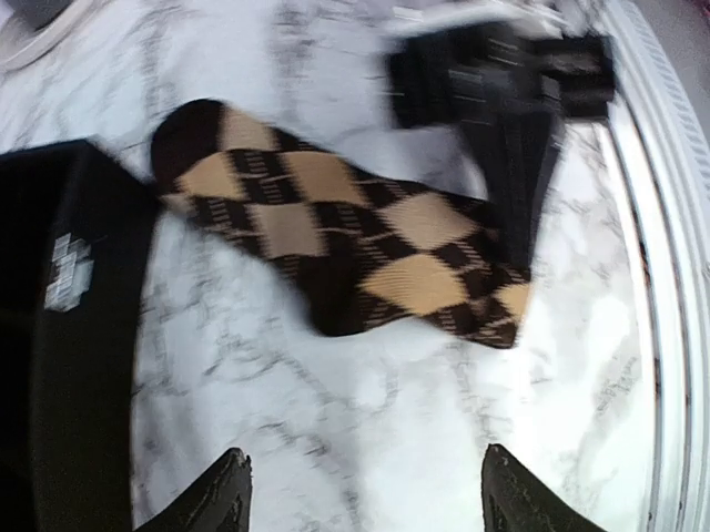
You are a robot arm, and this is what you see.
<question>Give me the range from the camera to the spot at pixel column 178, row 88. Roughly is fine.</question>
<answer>23 centimeters.</answer>
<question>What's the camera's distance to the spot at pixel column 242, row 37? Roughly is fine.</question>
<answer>24 centimeters.</answer>
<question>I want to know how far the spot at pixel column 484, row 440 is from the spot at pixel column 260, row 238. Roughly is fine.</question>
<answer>16 centimeters.</answer>
